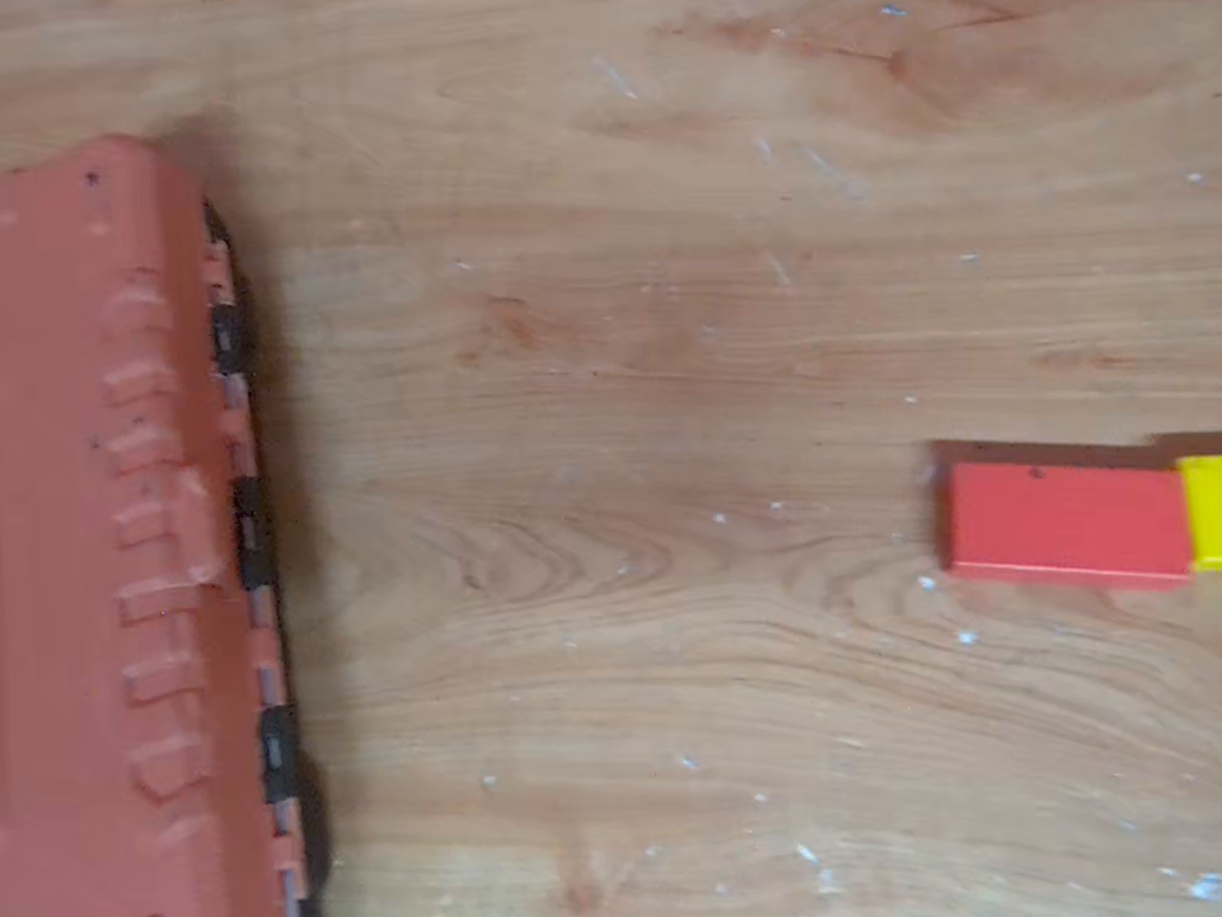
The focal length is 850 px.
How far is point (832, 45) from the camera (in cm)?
30.5
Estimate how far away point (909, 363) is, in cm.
27.1
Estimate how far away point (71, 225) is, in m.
0.27
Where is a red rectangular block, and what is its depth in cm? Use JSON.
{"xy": [1038, 520], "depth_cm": 23.8}
